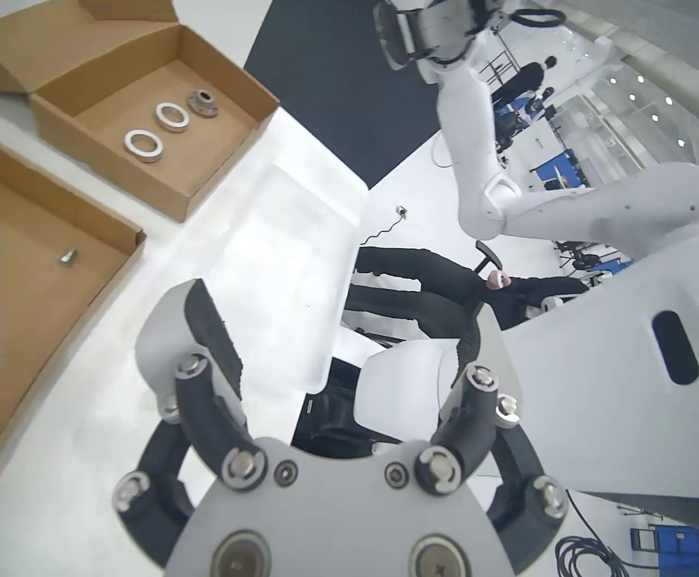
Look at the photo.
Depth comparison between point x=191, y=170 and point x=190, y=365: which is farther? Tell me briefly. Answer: Point x=191, y=170 sits farther back.
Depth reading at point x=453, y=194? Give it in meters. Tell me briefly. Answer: It's roughly 3.145 m from the lens.
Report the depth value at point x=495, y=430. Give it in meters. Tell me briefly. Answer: The depth is 0.072 m.
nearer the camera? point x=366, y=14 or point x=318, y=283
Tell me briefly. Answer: The closer one is point x=318, y=283.
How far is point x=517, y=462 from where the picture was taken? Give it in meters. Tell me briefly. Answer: 0.071 m from the camera.
